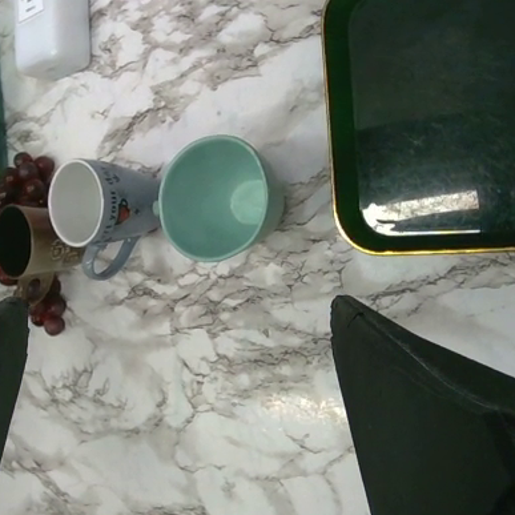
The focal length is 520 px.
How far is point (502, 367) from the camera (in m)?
0.303
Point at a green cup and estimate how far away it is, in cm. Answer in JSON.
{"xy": [220, 204], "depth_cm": 41.3}
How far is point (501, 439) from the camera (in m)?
0.065
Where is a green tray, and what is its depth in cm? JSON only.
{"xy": [475, 120], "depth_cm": 30.5}
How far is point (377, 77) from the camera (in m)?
0.341
